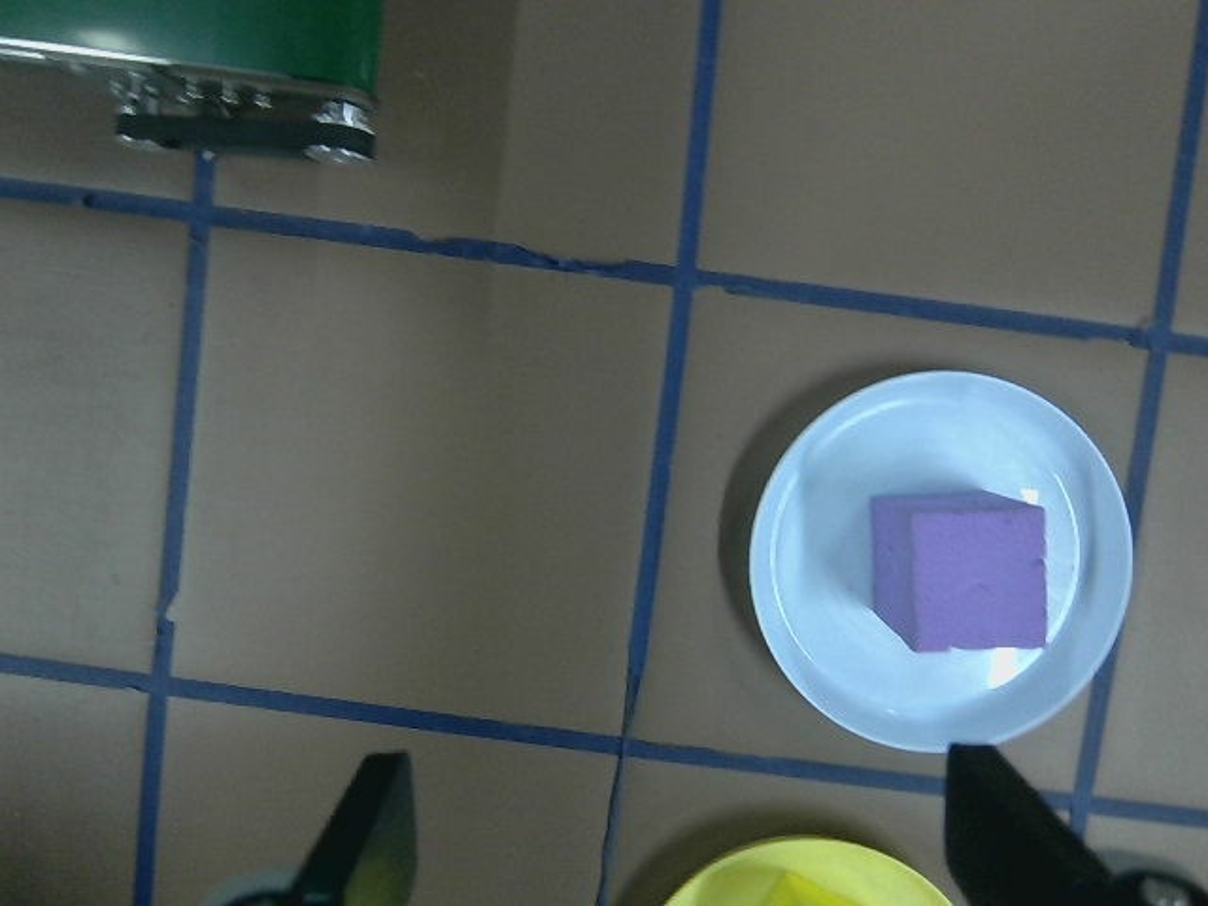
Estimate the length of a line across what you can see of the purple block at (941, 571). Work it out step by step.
Real size: about 8.0 cm
Opposite edges: (873, 574), (1047, 568)
Size in pixels = sqrt((1047 - 873)^2 + (574 - 568)^2) = 174 px
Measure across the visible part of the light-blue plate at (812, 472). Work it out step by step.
Real size: about 19.5 cm
Opposite edges: (750, 592), (1129, 529)
Size in pixels = sqrt((1129 - 750)^2 + (592 - 529)^2) = 384 px
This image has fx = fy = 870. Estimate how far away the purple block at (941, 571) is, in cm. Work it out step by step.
Depth = focal length * real size / size in pixels = 870 * 8.0 / 174 = 40.0 cm
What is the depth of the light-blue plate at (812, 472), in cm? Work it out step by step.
Depth = focal length * real size / size in pixels = 870 * 19.5 / 384 = 44.2 cm
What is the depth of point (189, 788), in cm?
46.7
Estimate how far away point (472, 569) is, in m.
0.456
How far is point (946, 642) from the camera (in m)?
0.382
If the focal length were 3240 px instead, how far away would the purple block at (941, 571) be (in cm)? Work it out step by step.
Depth = focal length * real size / size in pixels = 3240 * 8.0 / 174 = 149.0 cm
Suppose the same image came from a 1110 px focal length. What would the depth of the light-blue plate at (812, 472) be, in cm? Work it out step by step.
Depth = focal length * real size / size in pixels = 1110 * 19.5 / 384 = 56.4 cm
